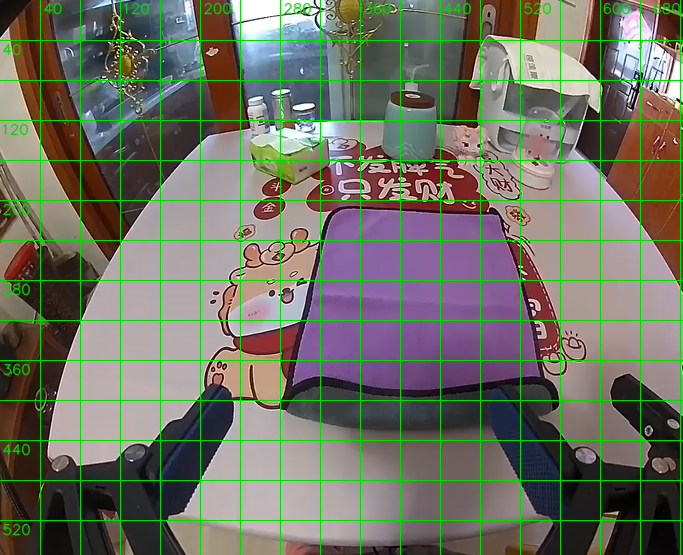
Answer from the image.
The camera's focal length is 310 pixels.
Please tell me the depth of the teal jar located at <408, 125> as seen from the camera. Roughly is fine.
Close to 542 mm.
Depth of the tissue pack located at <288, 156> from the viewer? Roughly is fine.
Estimated at 525 mm.
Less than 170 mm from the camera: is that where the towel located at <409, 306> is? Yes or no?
no
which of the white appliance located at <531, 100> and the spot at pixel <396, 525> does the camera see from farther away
Looks like the white appliance located at <531, 100>.
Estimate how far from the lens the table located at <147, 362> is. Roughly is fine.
That's 341 mm.
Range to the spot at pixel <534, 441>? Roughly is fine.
Around 66 mm.
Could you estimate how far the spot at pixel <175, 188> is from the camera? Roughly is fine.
Maybe 615 mm.
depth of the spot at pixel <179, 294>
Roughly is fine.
Roughly 411 mm.
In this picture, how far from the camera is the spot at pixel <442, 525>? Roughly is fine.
210 mm from the camera.
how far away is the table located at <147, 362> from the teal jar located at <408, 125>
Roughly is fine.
Close to 590 mm.
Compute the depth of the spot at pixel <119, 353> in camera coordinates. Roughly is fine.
I'd estimate 349 mm.
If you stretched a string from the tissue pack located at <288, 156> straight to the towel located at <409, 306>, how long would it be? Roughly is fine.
About 347 mm.
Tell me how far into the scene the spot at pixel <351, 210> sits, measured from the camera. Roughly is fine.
Around 496 mm.
